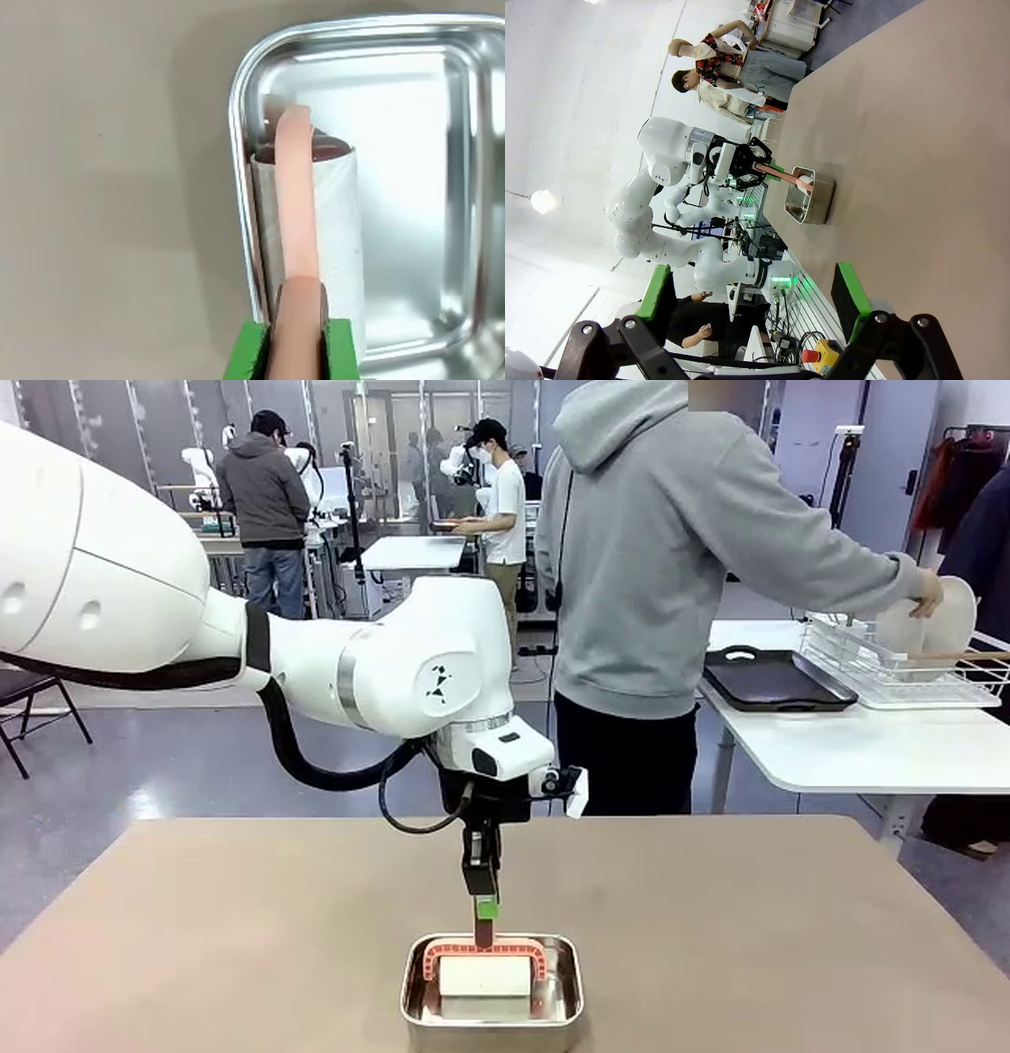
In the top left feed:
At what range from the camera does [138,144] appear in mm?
237

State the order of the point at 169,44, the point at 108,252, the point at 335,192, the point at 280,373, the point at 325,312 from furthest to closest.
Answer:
1. the point at 108,252
2. the point at 169,44
3. the point at 335,192
4. the point at 325,312
5. the point at 280,373

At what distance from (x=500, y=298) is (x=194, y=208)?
15.8 centimetres

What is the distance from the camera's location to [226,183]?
24.3 centimetres

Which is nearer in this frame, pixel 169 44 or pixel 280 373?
pixel 280 373

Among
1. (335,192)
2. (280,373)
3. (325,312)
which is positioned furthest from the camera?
(335,192)

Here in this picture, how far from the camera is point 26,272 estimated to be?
9.93 inches

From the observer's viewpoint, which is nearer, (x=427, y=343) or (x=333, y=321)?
(x=333, y=321)

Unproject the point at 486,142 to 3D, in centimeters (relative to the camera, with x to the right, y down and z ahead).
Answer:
(11.2, -2.3, 23.0)

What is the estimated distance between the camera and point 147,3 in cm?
22.0

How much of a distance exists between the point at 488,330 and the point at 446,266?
42 millimetres

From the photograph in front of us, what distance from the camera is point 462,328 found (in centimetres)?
26.0

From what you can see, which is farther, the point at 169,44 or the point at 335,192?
the point at 169,44

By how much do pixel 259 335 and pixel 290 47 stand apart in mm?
131

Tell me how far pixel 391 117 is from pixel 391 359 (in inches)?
5.12

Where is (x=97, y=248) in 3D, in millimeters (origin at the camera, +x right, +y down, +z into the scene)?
(-78, 29, 250)

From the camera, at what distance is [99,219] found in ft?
0.81

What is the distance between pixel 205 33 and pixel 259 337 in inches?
5.64

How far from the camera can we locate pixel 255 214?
0.636 ft

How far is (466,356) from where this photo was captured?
0.818 feet

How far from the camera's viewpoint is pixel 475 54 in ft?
0.71

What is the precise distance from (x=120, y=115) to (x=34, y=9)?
0.07 metres

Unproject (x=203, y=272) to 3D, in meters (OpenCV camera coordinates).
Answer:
(-0.025, 0.041, 0.254)
